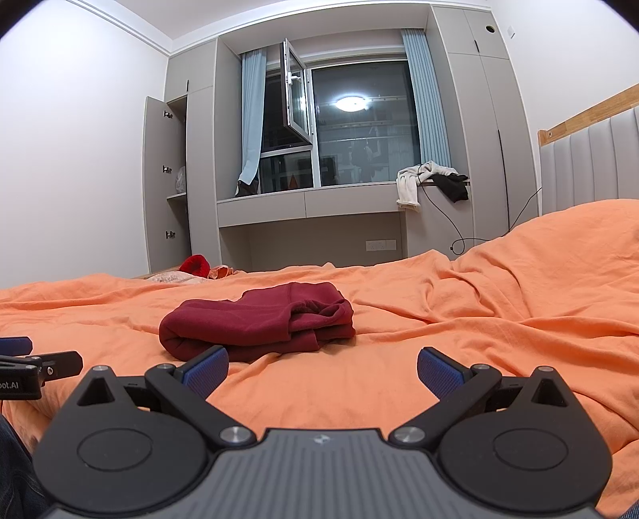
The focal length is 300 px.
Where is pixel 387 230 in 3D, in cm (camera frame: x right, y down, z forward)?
(54.8, -41.3, 245.5)

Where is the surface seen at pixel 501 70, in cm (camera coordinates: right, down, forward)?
(134.8, -158.7, 150.7)

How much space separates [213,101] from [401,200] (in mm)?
1691

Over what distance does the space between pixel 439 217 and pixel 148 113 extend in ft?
8.022

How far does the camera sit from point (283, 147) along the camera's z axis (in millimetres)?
2647

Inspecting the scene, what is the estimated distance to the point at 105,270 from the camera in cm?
164.2

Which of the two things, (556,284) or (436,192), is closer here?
(556,284)

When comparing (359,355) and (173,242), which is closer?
(359,355)

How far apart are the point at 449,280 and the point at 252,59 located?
9.639 feet

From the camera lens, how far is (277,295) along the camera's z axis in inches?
20.15

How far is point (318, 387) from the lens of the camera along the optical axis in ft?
0.821

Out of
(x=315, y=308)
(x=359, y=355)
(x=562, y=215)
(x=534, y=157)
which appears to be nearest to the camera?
(x=359, y=355)

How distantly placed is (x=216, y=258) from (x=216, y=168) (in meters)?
0.713

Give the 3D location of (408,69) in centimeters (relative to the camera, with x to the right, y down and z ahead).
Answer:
(86.8, -213.7, 236.4)

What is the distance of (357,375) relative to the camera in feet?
0.888

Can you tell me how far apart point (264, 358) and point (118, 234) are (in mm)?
2064

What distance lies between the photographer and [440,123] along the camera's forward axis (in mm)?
2100

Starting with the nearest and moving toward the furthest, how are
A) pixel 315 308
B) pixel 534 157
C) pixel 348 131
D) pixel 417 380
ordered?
pixel 417 380, pixel 315 308, pixel 534 157, pixel 348 131

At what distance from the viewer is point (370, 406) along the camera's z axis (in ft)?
0.696

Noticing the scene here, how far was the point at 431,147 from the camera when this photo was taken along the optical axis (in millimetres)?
2161

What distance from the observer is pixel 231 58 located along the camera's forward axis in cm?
212.5

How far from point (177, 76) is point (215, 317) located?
109.87 inches

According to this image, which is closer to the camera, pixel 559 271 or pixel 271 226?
pixel 559 271
